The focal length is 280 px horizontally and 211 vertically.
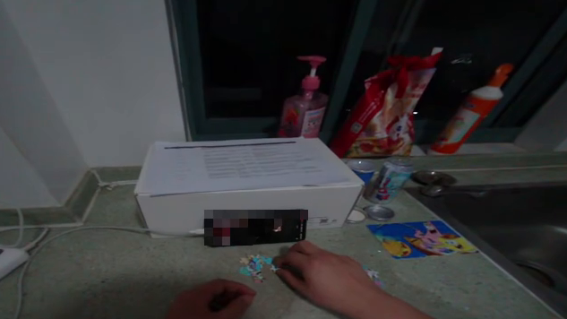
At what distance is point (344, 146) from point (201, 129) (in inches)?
13.71

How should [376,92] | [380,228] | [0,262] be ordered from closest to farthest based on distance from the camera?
[0,262] < [380,228] < [376,92]

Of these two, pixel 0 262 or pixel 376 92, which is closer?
pixel 0 262

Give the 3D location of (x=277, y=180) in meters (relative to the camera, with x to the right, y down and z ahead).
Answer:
(-0.010, 0.042, 0.438)

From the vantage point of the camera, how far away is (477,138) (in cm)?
97.8

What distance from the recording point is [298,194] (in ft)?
1.418

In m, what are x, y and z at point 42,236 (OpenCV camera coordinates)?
(-0.410, 0.160, 0.392)

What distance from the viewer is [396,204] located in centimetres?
60.8

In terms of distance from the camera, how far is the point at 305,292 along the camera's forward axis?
32.1 centimetres

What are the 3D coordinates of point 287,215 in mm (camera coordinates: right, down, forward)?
(8, 118, 448)

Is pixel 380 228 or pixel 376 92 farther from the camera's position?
pixel 376 92

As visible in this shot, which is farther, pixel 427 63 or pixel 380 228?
pixel 427 63

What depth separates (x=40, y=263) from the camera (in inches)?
13.24

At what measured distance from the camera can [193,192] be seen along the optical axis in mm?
385

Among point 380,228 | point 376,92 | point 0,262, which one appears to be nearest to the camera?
point 0,262

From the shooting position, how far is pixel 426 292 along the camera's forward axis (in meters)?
0.374

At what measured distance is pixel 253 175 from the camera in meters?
0.448

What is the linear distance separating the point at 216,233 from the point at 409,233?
34.8 centimetres

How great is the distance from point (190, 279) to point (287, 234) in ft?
0.604

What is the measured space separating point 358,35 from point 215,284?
26.77 inches

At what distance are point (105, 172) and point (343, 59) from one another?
0.617 meters

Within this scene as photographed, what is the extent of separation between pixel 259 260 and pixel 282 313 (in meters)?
0.109

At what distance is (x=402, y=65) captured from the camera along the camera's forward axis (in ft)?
2.160
